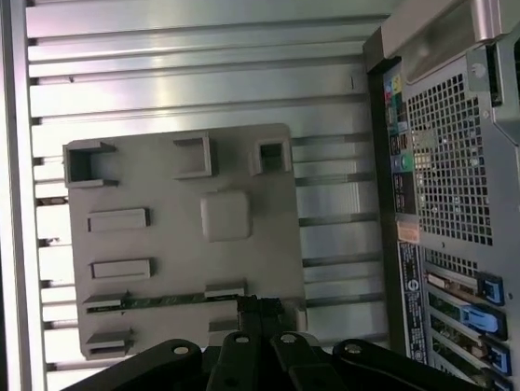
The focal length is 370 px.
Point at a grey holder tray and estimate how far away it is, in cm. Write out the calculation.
Pixel: (246, 177)
Endpoints: (70, 254), (299, 233)
Apparent size = √((299 − 70)² + (254 − 233)²) = 230 px
Actual size ≈ 22.0 cm
Depth = focal length × actual size / apparent size = 370 × 22.0 / 230 = 35.4 cm
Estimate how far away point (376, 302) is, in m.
0.361
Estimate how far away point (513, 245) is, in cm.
20.4
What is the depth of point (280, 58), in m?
0.369
